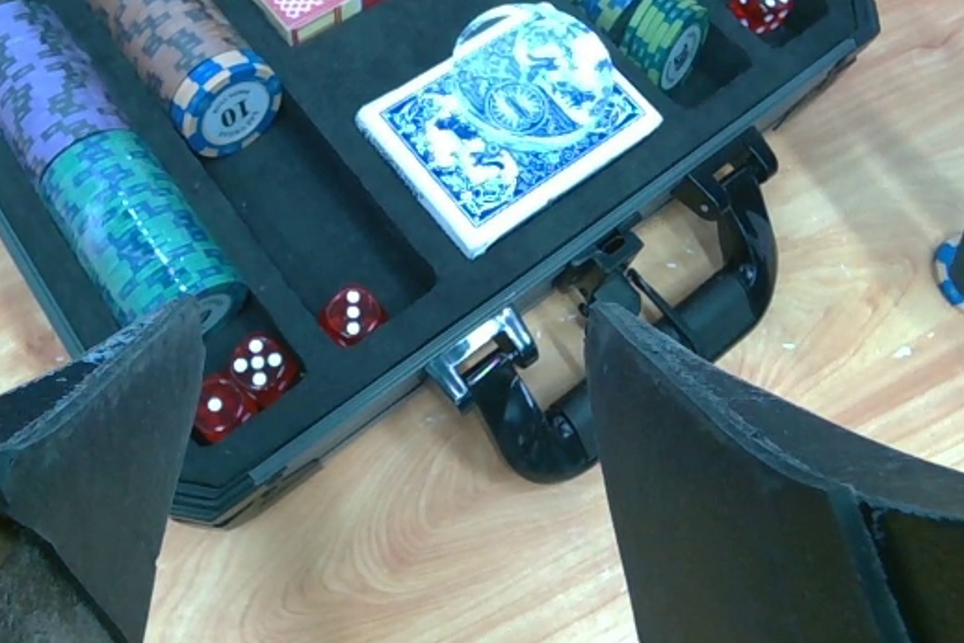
(1) If the gripper were to line up with the case handle @ 541,435, would it shift left or right?
1. left 2. right
Solution: 2
(2) How far is the blue card deck @ 521,116 from the end of the gripper fingers?
1. 265 millimetres 2. 474 millimetres 3. 83 millimetres 4. 148 millimetres
Solution: 4
(3) what's the forward distance to the case handle @ 541,435 from the fingertips along the approach axis
1. 60 millimetres 2. 34 millimetres
Solution: 2
